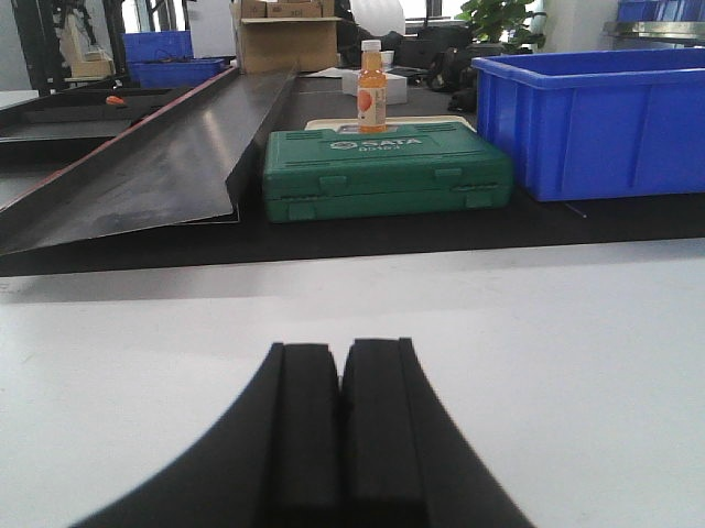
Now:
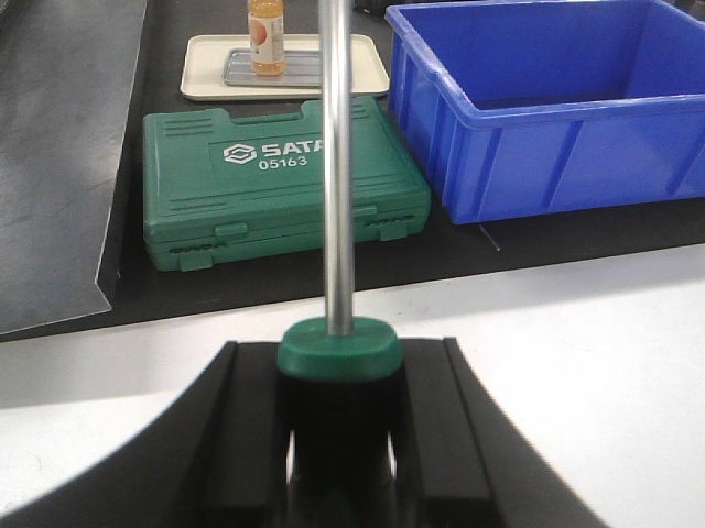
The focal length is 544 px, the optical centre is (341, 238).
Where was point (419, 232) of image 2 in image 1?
[504, 206]
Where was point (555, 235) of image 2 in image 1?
[645, 214]
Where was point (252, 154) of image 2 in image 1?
[354, 145]
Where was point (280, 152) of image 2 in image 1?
[377, 144]
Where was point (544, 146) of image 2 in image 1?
[618, 116]
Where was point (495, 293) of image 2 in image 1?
[584, 254]
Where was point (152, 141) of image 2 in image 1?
[275, 141]
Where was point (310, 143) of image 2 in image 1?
[403, 140]
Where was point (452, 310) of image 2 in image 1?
[539, 263]
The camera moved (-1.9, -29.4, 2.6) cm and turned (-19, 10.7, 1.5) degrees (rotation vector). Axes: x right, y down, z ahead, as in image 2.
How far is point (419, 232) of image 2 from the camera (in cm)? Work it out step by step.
Match in image 1: (504, 206)
Lens distortion: small
With the camera's turn undone = (504, 206) rotated by (19, -10.7, -1.5) degrees = (402, 16)
Parallax in y = 16 − 232 = -216 px
Pixels from centre = 16 − 238 = -222 px
Depth = (focal length × move down − pixels from centre × move ahead) / parallax = (544 × (-29.4) − (-222) × 2.6) / (-216) = (-15993.6 − (-577.2)) / (-216) = -15416.4 / (-216) = 71.4 cm
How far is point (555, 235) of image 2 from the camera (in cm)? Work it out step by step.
Match in image 1: (645, 214)
Lens distortion: small
With the camera's turn undone = (645, 214) rotated by (19, -10.7, -1.5) degrees = (536, 26)
Parallax in y = 26 − 235 = -209 px
Pixels from centre = 26 − 238 = -212 px
Depth = (focal length × move down − pixels from centre × move ahead) / parallax = (544 × (-29.4) − (-212) × 2.6) / (-209) = (-15993.6 − (-551.2)) / (-209) = -15442.4 / (-209) = 73.9 cm
